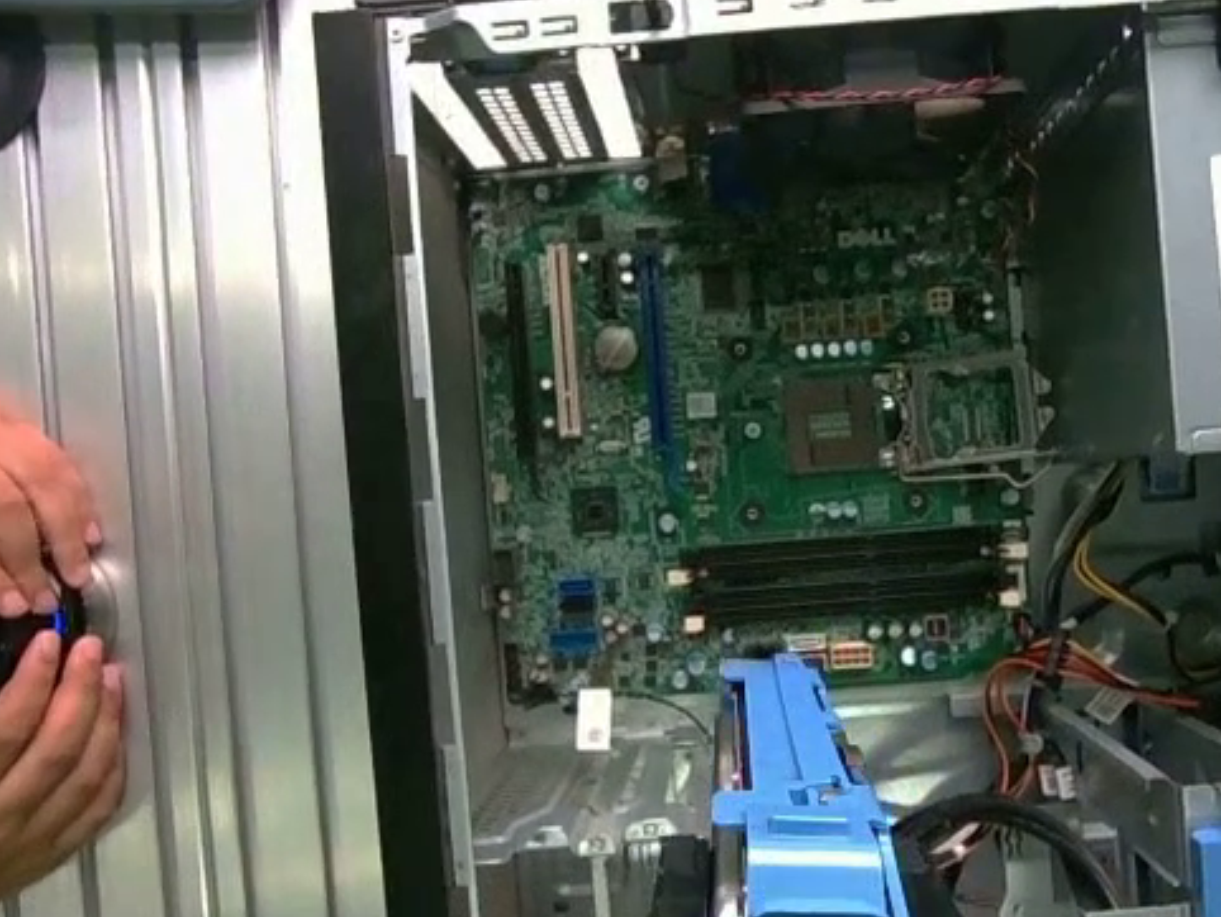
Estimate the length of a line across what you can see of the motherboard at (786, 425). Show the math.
True size ≈ 24.5 cm
Edges: (484, 441), (1036, 412)
Apparent size = √((1036 - 484)² + (441 - 412)²) = 553 px
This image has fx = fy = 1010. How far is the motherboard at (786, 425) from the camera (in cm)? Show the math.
Depth = focal length · true size / apparent size = 1010 · 24.5 / 553 = 44.7 cm
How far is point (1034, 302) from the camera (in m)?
0.442
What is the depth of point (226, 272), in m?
0.480
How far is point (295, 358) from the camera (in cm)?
48.0
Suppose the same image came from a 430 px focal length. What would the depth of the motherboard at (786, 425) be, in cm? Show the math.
Depth = focal length · true size / apparent size = 430 · 24.5 / 553 = 19.1 cm
